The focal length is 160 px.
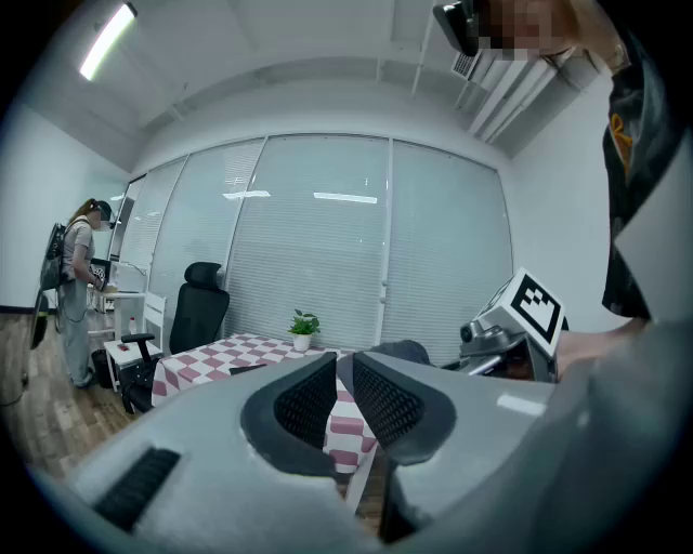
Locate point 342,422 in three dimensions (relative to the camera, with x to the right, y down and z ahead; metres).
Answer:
(-0.010, 0.396, 0.351)

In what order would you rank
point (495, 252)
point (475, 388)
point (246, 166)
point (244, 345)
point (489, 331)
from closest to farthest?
point (475, 388) → point (489, 331) → point (244, 345) → point (495, 252) → point (246, 166)

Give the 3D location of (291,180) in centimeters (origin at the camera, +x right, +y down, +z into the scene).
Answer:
(-41.8, -73.1, 111.3)

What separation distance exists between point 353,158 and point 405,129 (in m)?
0.674

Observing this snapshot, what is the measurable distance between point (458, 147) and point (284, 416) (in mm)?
2019

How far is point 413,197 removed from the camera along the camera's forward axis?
1070mm

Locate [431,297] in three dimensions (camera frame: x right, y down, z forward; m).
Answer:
(0.551, 0.141, 0.987)

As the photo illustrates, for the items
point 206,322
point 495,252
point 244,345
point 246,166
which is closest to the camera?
point 244,345

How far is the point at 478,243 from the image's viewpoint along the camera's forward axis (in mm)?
1026

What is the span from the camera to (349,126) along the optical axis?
119.0 cm

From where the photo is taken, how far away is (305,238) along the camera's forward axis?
41.64 inches

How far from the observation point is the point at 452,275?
1.001 meters

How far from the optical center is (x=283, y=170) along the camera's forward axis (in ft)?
3.698

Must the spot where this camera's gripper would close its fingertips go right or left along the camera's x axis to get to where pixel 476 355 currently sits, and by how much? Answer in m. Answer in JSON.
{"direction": "right", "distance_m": 0.128}

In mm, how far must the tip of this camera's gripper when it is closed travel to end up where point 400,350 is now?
49

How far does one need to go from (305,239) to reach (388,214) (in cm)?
57.7

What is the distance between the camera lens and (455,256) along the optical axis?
1016 mm

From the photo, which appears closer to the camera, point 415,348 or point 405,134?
point 415,348

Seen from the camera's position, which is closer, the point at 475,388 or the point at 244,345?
the point at 475,388

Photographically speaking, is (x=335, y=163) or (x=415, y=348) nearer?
(x=415, y=348)

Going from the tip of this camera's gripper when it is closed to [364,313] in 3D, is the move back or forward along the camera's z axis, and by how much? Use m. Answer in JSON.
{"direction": "forward", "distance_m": 0.884}

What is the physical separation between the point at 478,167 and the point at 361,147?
1.111m

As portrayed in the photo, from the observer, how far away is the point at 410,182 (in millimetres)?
1085

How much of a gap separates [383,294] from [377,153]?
1114 mm

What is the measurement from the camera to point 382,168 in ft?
3.618

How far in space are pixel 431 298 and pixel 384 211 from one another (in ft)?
2.160

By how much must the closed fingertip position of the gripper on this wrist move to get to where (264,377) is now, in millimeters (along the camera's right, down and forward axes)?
(-47, -5, -44)
